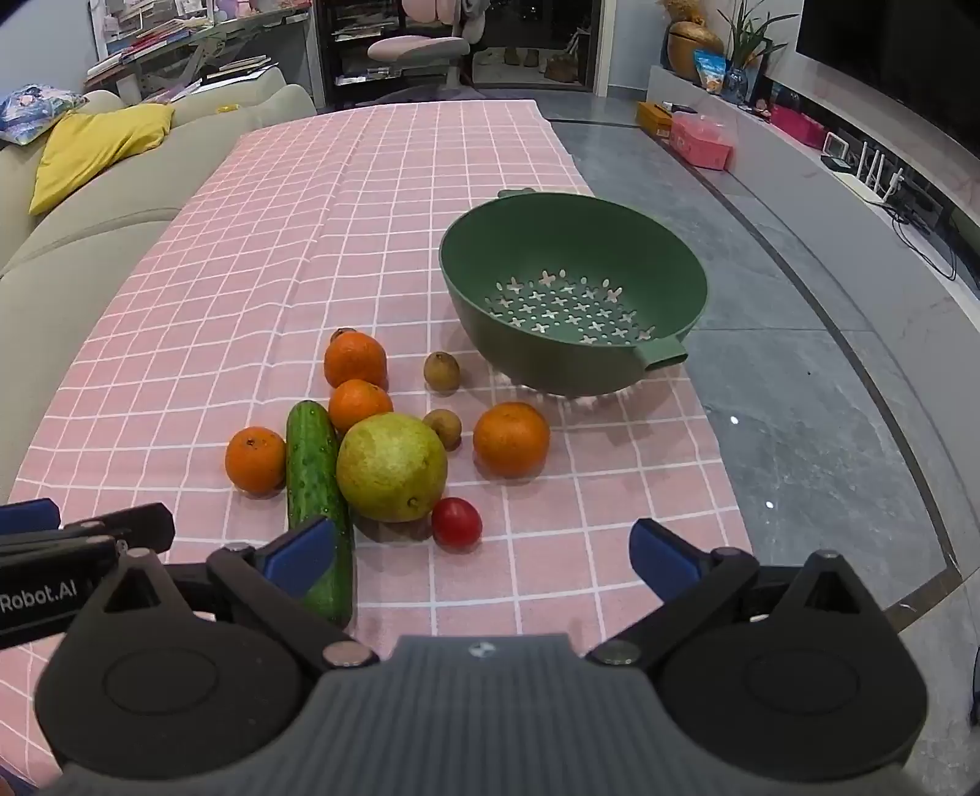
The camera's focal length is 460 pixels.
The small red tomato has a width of 29 millimeters.
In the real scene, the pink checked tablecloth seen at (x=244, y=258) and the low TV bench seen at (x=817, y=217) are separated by 1700 millimeters, point to point.
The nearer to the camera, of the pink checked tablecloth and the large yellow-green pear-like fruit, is the large yellow-green pear-like fruit.
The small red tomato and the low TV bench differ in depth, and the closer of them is the small red tomato.
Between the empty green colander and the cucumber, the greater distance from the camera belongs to the empty green colander.
